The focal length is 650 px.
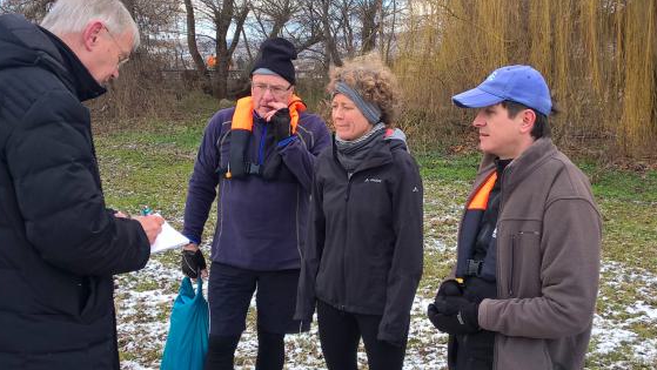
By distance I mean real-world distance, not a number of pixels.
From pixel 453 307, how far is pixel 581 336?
39 centimetres

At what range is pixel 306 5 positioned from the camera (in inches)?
1158

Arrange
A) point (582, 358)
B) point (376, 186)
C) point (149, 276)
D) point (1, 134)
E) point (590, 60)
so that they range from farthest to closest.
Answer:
point (590, 60) > point (149, 276) > point (376, 186) > point (582, 358) > point (1, 134)

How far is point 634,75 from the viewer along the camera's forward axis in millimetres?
10991

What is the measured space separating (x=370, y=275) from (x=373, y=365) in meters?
0.38

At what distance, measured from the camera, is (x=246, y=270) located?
301 cm

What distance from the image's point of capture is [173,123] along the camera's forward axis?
69.4 ft

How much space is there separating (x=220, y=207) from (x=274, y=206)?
0.29m

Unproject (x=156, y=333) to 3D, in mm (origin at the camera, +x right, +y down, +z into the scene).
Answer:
(-1249, 1078, 4638)

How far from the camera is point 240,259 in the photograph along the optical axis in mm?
2987

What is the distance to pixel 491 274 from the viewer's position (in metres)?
2.07

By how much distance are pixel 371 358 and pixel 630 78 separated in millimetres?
9961

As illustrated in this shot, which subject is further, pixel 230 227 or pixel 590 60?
pixel 590 60

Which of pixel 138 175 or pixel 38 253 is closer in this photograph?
pixel 38 253

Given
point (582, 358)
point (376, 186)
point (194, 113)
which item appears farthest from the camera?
point (194, 113)

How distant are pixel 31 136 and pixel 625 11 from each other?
439 inches

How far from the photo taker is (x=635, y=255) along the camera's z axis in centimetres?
695

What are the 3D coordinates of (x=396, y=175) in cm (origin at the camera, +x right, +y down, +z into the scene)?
(27, -4, 260)

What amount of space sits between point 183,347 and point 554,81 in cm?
1042

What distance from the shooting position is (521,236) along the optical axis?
198 cm

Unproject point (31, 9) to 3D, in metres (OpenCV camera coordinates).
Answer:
(-9.59, -5.65, 20.66)

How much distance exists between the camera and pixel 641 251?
23.3ft

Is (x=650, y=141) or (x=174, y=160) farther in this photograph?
(x=174, y=160)
